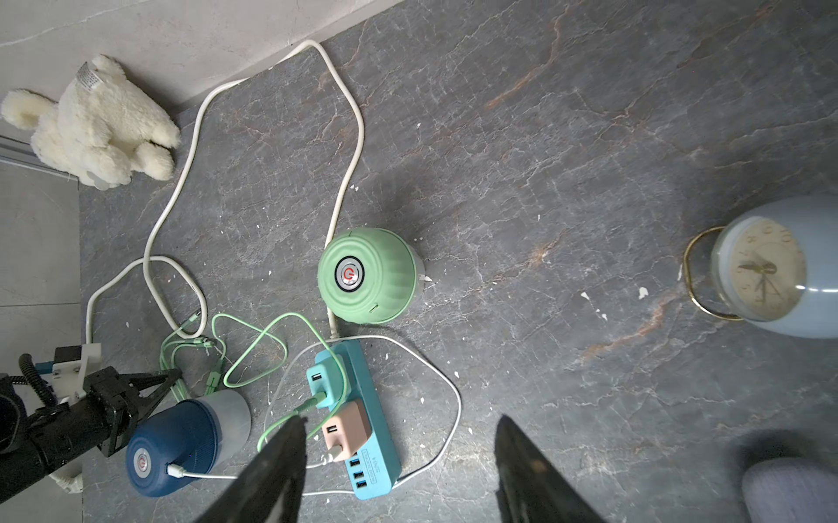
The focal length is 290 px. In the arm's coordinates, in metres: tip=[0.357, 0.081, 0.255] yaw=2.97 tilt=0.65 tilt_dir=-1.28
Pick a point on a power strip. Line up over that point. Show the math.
Power strip: at (373, 467)
Where the gripper would land: (477, 336)
Offset right in the image: about -0.109 m
Offset up in the image: about -0.132 m
Image right, in the arm's axes = (cos(yaw), sin(yaw)) = (cos(2.97), sin(2.97)) = (-0.985, 0.171)
Image up, in the arm's axes = (-sin(yaw), cos(yaw)) = (-0.171, -0.985)
Move = offset right * image right + offset up * image up = -0.109 * (-0.985, 0.171) + (-0.132) * (-0.171, -0.985) = (0.130, 0.111) m
New position = tip + move = (0.357, 0.081) + (0.130, 0.111) = (0.487, 0.192) m
Distance to move = sqrt(0.130^2 + 0.111^2) = 0.171 m
Lined up to begin with (within 0.02 m)? 0.171 >= 0.02, so no
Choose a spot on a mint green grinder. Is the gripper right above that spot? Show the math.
Mint green grinder: at (371, 269)
Where the gripper would land: (477, 336)
Offset right in the image: about -0.074 m
Offset up in the image: about 0.060 m
Image right, in the arm's axes = (cos(yaw), sin(yaw)) = (cos(2.97), sin(2.97)) = (-0.985, 0.171)
Image up, in the arm's axes = (-sin(yaw), cos(yaw)) = (-0.171, -0.985)
Move = offset right * image right + offset up * image up = -0.074 * (-0.985, 0.171) + 0.060 * (-0.171, -0.985) = (0.063, -0.072) m
New position = tip + move = (0.357, 0.081) + (0.063, -0.072) = (0.420, 0.009) m
Distance to move = sqrt(0.063^2 + (-0.072)^2) = 0.096 m
Lined up (within 0.02 m)? 0.096 >= 0.02, so no
